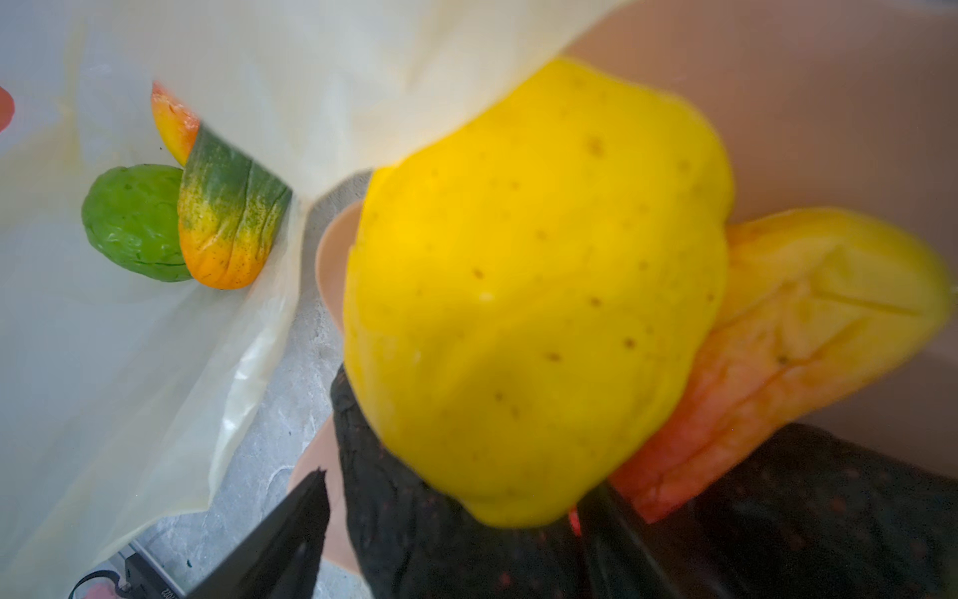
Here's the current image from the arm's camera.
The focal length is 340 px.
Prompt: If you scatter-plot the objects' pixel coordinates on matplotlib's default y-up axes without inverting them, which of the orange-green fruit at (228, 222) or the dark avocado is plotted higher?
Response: the dark avocado

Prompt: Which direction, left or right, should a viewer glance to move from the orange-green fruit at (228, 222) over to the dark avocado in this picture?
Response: right

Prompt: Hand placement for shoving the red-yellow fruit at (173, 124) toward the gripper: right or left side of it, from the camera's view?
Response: left

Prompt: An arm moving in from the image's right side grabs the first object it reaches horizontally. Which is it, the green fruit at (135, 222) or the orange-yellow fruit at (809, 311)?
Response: the orange-yellow fruit

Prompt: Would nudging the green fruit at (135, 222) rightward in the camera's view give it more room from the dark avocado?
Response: no

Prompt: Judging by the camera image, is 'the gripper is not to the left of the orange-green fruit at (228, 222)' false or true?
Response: true

